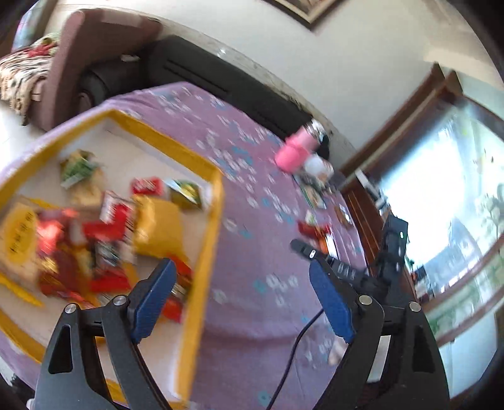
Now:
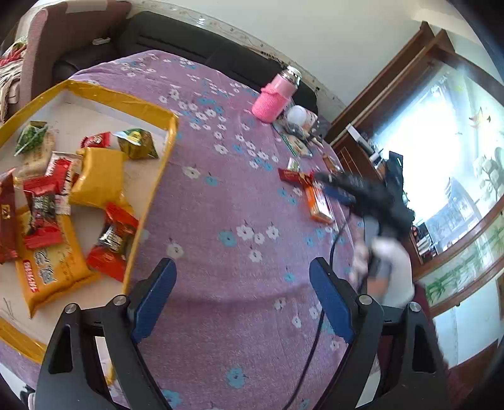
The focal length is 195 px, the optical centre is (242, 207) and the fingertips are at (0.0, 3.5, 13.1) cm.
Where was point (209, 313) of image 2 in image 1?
[247, 348]
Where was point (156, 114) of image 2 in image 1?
[202, 166]
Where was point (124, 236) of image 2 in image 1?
[185, 286]
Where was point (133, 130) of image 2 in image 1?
[185, 182]
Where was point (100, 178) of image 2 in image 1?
[164, 232]
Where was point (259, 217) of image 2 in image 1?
[282, 268]
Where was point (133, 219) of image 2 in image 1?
[189, 269]
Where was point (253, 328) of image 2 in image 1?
[277, 360]
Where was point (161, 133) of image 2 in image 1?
[204, 184]
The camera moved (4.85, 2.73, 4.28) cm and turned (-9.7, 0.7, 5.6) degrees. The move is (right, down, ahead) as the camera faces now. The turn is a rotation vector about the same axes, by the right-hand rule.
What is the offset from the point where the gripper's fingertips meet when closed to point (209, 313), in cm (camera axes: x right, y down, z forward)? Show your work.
Match in image 1: (247, 348)
Lens distortion: too large to triangulate
Depth by eye ≈ 16.5 cm
Right of the camera ≈ -3.2 cm
Down from the camera ≈ 10.2 cm
From the fingertips = (right, down, depth) - fingertips = (-3.2, 10.2, 16.5) - (0.0, 3.5, 13.1) = (-3.2, 6.7, 3.4) cm
If I closed now, would that point be between the fingertips? no
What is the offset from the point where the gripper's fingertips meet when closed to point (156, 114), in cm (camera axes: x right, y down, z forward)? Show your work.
Match in image 1: (202, 166)
Lens distortion: too large to triangulate
Depth by eye ≈ 24.2 cm
Right of the camera ≈ -12.7 cm
Down from the camera ≈ -13.6 cm
From the fingertips = (right, down, depth) - fingertips = (-12.7, -13.6, 24.2) - (0.0, 3.5, 13.1) = (-12.7, -17.1, 11.1) cm
If I closed now, would that point be between the fingertips? no
